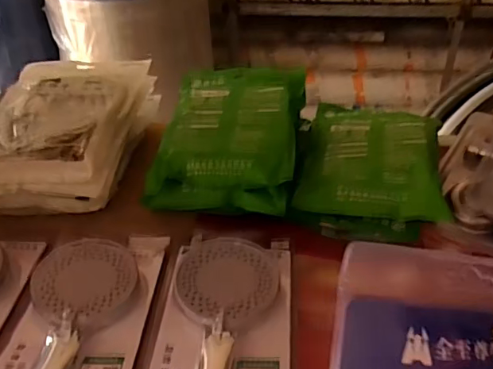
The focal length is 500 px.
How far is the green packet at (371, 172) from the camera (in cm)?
67.0
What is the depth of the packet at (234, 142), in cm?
67.2
